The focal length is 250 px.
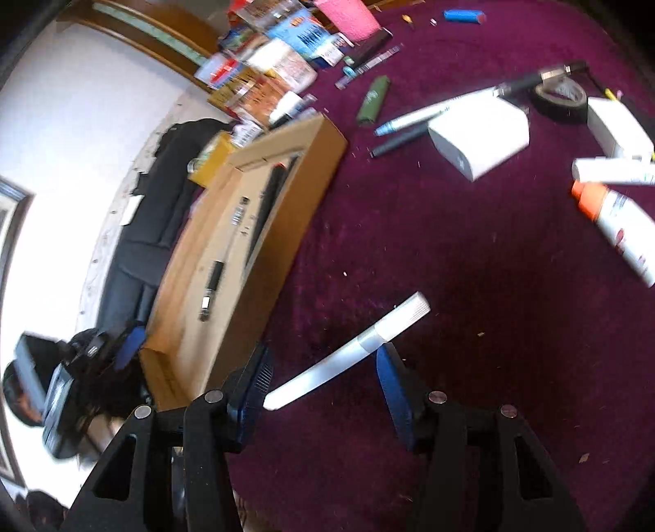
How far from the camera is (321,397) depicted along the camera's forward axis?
147mm

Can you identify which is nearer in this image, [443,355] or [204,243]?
[443,355]

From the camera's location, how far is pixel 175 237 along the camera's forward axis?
3.546 ft

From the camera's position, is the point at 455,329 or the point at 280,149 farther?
the point at 280,149

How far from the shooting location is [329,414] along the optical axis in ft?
0.457

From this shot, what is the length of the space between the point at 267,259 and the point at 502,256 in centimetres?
14.9

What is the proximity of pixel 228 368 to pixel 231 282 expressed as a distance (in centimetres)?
9.9

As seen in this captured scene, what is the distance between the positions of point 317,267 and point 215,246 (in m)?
0.178

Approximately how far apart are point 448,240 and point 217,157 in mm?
381

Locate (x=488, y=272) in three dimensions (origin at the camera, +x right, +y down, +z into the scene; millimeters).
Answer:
(87, -5, 112)

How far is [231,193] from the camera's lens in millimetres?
330

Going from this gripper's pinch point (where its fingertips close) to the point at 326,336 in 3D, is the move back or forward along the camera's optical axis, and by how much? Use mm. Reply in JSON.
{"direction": "forward", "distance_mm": 31}

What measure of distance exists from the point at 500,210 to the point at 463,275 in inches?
1.86

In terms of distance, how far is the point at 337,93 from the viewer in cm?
27.0

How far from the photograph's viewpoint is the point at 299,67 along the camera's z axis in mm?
313

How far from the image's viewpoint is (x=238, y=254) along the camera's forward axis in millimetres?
245

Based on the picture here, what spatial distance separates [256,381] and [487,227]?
0.140 meters

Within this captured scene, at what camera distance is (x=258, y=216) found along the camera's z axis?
0.740ft

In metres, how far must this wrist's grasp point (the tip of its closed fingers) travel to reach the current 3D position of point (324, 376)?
0.027

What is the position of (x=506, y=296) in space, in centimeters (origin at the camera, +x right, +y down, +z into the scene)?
(9.2, 0.7, 10.2)

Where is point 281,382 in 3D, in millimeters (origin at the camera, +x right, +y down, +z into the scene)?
(-30, 72, 168)

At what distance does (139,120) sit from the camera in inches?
40.30

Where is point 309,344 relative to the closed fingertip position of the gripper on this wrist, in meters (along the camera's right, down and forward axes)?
(-0.011, 0.006, 0.037)

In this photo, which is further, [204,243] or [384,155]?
[204,243]

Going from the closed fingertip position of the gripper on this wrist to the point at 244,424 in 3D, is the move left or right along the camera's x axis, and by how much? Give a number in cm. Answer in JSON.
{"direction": "left", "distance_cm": 2.8}

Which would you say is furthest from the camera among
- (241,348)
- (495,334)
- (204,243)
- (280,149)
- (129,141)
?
(129,141)

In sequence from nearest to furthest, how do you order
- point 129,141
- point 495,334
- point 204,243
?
point 495,334, point 204,243, point 129,141
